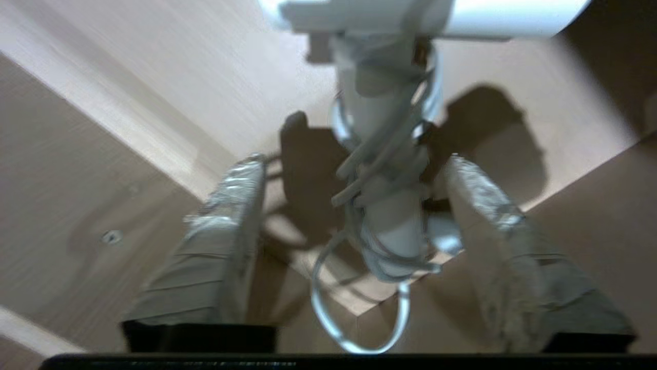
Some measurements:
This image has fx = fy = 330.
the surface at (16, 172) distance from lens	16.6 cm
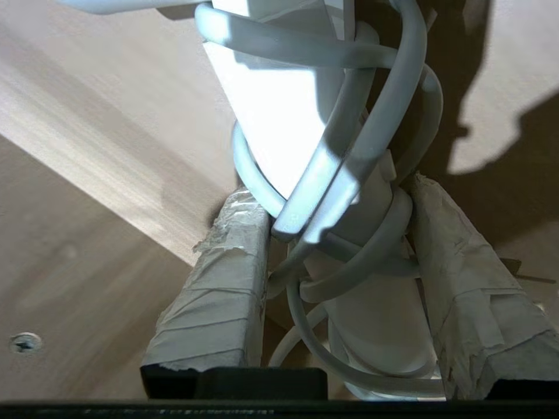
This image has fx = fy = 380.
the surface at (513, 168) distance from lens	13.0 cm
